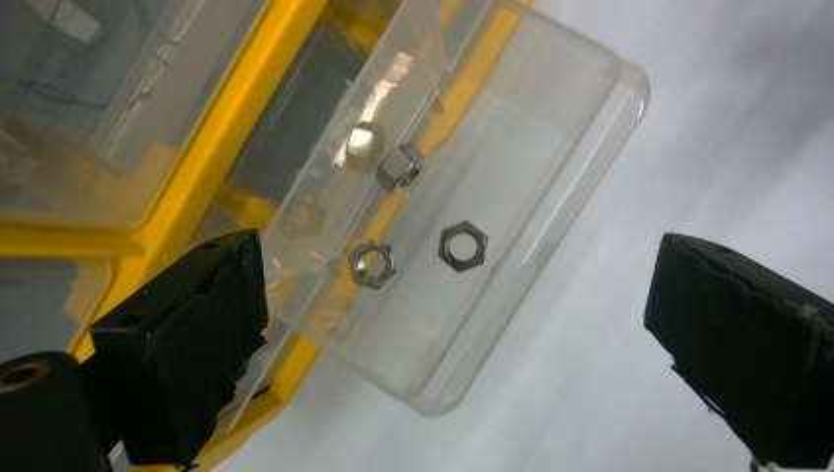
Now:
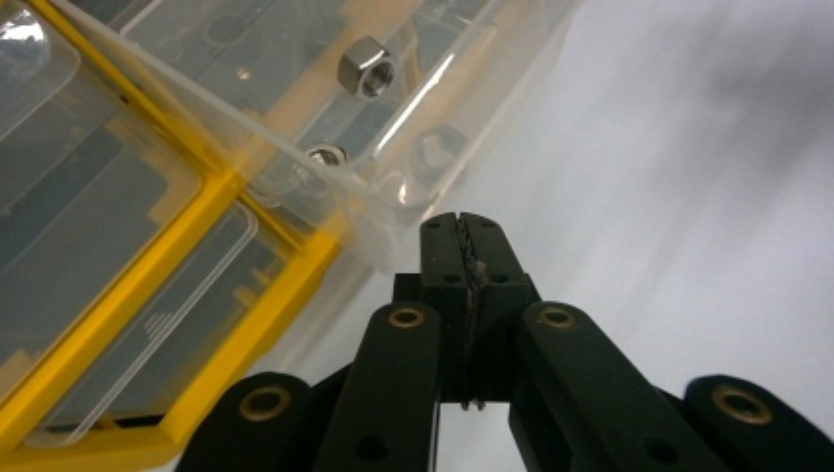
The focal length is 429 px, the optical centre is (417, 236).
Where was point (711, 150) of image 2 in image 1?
[725, 129]
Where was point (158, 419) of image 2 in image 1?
[267, 388]
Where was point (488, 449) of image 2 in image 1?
[513, 395]
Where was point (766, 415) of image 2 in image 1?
on the gripper
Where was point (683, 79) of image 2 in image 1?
[709, 47]
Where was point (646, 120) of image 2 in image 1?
[664, 99]
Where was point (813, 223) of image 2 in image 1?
[810, 201]
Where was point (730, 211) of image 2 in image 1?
[734, 192]
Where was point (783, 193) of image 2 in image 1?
[788, 172]
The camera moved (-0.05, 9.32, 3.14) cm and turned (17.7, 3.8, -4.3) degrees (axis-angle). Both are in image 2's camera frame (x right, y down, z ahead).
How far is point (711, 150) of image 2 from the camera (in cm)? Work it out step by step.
Same point in image 1: (725, 129)
Lens distortion: small
With the camera's turn undone = (725, 129) rotated by (-17.7, -3.8, 4.3) degrees = (680, 286)
Parallax in y = 286 − 150 = 136 px
Pixels from centre = 286 − 236 = 50 px
Depth = (focal length × move down − pixels from centre × move ahead) / parallax = (429 × 9.32 − 50 × 3.14) / 136 = (3998.28 − 157) / 136 = 3841.28 / 136 = 28.2 cm
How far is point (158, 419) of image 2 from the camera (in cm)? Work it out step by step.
Same point in image 1: (267, 388)
Lens distortion: small
With the camera's turn undone = (267, 388) rotated by (-17.7, -3.8, 4.3) degrees = (184, 553)
Parallax in y = 553 − 419 = 134 px
Pixels from centre = 553 − 236 = 317 px
Depth = (focal length × move down − pixels from centre × move ahead) / parallax = (429 × 9.32 − 317 × 3.14) / 134 = (3998.28 − 995.38) / 134 = 3002.9 / 134 = 22.4 cm
